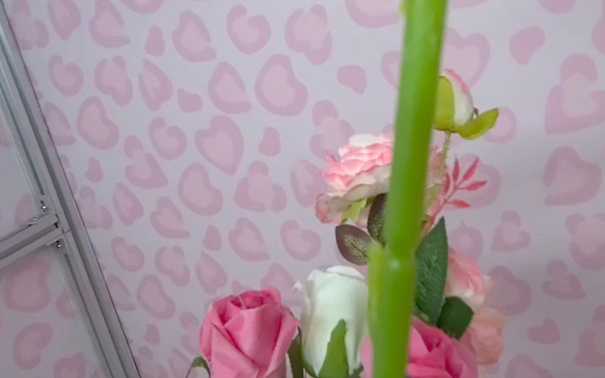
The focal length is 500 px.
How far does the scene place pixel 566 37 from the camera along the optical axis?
17.63 inches

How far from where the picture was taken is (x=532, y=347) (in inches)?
22.94

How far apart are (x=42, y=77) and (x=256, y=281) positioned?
0.413 meters

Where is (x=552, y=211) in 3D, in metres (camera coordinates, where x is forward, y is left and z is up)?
(0.515, -0.275, -0.023)

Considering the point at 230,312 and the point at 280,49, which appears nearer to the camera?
the point at 230,312

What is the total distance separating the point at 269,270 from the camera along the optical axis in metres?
0.718

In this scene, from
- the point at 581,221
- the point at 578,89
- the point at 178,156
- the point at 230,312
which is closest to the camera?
the point at 230,312

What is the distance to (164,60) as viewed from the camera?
2.185ft

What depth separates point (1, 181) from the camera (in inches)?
30.30

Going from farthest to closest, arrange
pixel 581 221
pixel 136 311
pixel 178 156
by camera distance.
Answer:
1. pixel 136 311
2. pixel 178 156
3. pixel 581 221

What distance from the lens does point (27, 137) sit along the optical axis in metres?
0.777

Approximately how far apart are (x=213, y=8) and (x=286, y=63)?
0.112 meters

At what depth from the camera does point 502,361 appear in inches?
23.91

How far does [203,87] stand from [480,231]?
386 mm

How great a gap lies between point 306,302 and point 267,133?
1.216 feet

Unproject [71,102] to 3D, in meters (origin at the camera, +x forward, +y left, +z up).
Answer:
(0.758, 0.325, 0.122)

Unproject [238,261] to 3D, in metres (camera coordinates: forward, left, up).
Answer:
(0.737, 0.084, -0.092)

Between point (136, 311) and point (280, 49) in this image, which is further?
point (136, 311)

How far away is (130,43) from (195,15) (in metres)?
0.109

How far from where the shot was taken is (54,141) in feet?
2.616

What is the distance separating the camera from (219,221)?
2.378 feet

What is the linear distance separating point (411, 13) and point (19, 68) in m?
0.829

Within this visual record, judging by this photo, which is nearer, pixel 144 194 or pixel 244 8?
pixel 244 8
